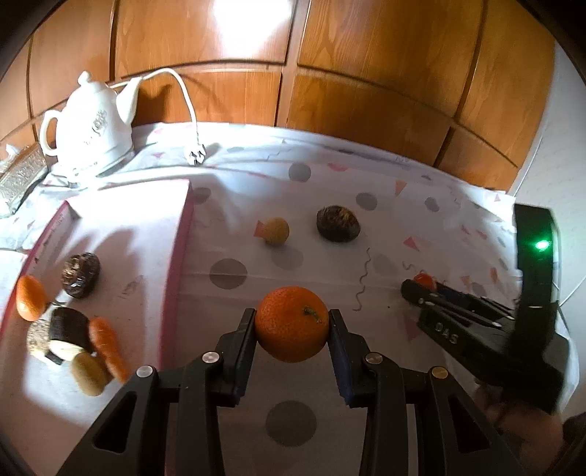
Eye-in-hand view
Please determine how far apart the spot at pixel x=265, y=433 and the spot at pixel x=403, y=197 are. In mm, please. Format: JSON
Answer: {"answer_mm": 351}
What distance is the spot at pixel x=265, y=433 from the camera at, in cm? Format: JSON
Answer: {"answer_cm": 10.0}
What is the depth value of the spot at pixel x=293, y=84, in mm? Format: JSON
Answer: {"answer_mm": 330}
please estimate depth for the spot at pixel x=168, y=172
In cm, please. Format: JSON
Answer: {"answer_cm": 24.8}
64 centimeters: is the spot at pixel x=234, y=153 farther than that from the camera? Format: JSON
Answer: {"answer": false}
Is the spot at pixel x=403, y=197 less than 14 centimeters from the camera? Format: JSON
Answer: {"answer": false}
